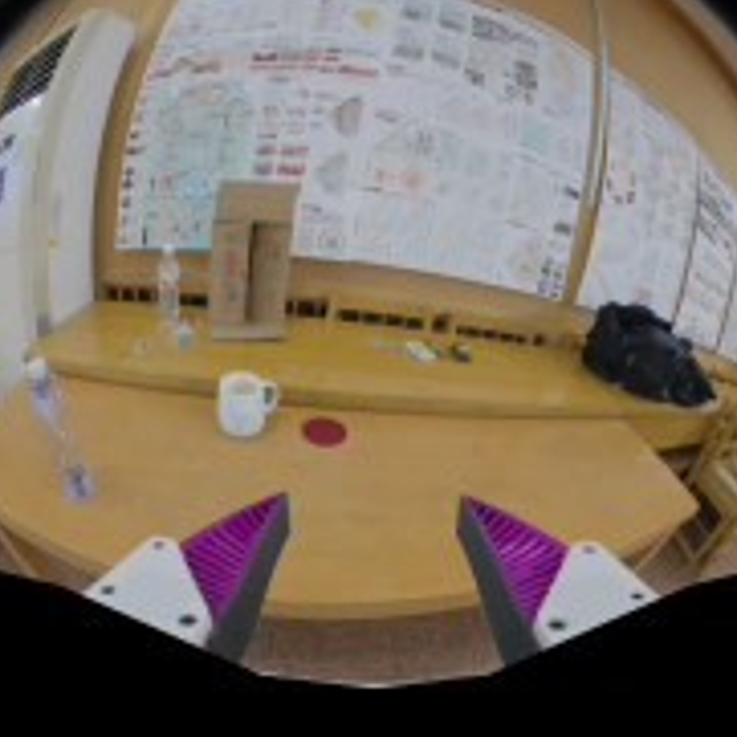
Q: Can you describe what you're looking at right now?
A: I see my two gripper fingers in front of a wooden table with a mug, a plastic bottle and a round coaster, with a cardboard box, another bottle and a black bag on a ledge behind it, below a wall covered in posters.
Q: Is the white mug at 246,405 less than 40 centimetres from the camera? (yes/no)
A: No.
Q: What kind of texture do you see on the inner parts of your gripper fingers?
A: They have a row of parallel ridges.
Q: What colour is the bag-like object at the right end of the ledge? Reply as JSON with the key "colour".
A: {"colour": "black"}
